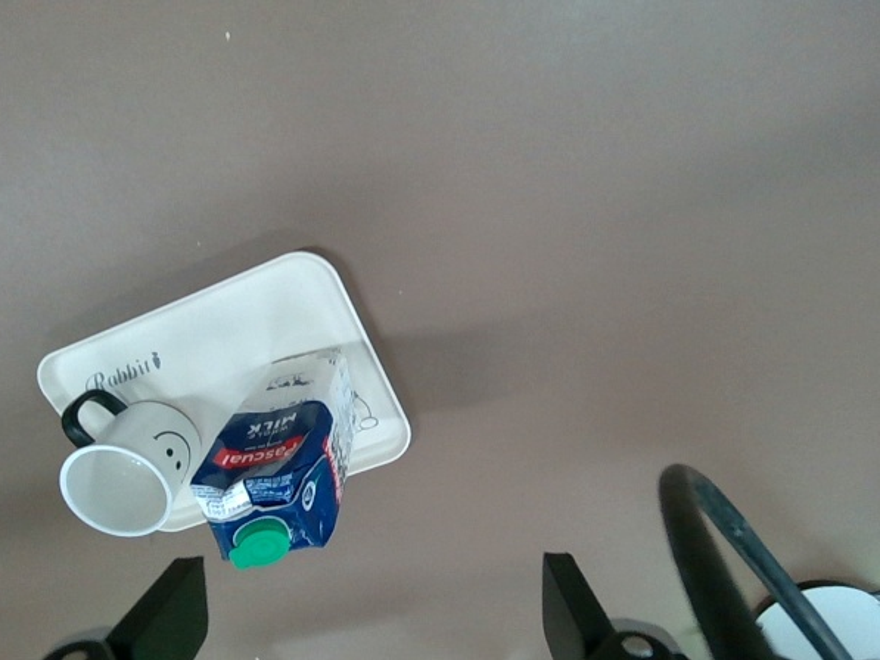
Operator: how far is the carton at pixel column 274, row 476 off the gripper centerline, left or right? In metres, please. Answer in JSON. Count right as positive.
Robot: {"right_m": -0.066}
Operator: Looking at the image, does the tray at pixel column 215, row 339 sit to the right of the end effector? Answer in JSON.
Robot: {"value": false}
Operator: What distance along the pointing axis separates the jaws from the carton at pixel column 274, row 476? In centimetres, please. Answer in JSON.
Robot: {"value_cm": 16.2}
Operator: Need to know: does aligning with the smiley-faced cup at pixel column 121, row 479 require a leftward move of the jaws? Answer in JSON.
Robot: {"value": true}
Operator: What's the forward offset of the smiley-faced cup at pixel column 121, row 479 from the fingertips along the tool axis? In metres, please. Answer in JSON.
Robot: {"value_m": 0.356}
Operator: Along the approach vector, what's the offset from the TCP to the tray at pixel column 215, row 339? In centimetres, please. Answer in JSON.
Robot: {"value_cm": 35.2}
